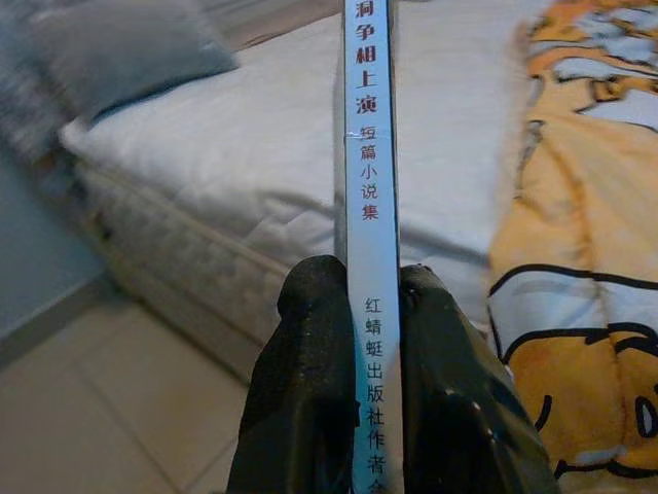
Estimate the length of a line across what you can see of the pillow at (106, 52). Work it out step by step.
Actual size ≈ 34.0 cm
Opposite edges: (51, 73), (201, 17)
Apparent size = √((201 - 51)² + (73 - 17)²) = 160 px
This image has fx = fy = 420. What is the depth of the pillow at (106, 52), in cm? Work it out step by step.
Depth = focal length · actual size / apparent size = 420 · 34.0 / 160 = 89.2 cm
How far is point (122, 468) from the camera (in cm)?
86.5
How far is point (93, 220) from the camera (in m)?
1.07
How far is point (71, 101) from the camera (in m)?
0.90
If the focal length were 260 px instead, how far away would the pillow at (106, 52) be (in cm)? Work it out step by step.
Depth = focal length · actual size / apparent size = 260 · 34.0 / 160 = 55.2 cm
